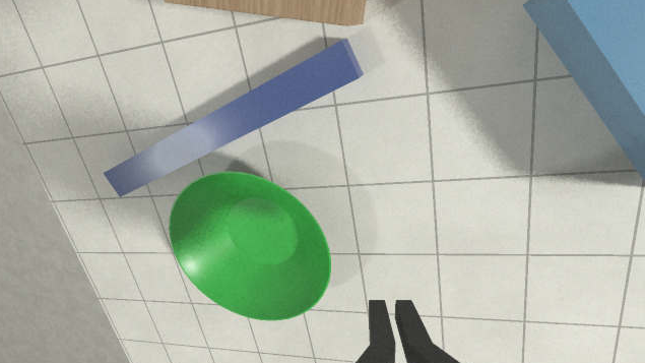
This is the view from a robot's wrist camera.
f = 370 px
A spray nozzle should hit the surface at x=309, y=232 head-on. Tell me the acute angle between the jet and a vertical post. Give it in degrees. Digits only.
40
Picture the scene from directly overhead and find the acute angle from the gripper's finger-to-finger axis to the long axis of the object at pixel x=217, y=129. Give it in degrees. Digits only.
27
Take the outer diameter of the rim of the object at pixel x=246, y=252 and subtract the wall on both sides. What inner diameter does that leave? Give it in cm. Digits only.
11
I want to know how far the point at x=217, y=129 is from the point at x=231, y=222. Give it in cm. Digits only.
8
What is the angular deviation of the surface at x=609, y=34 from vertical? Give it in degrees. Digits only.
90
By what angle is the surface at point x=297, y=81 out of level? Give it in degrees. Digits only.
0
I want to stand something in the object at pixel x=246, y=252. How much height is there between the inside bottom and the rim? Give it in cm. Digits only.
3
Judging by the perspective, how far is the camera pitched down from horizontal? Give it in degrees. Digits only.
62
